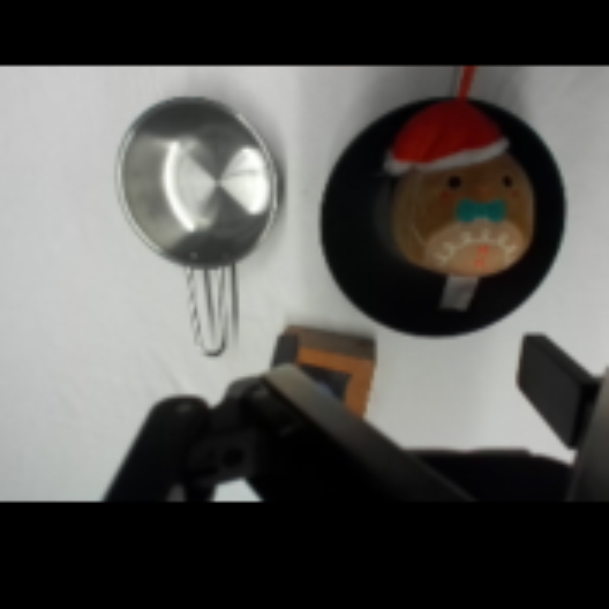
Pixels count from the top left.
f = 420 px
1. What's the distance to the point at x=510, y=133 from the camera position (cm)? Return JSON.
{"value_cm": 27.2}
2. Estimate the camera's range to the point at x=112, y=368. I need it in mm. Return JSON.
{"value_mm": 456}
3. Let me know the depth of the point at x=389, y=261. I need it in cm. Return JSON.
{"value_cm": 36.4}
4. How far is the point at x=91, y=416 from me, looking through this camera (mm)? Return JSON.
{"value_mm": 482}
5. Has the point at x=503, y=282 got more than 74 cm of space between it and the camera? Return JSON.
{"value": false}
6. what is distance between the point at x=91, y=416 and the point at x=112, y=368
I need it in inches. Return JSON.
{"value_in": 2.8}
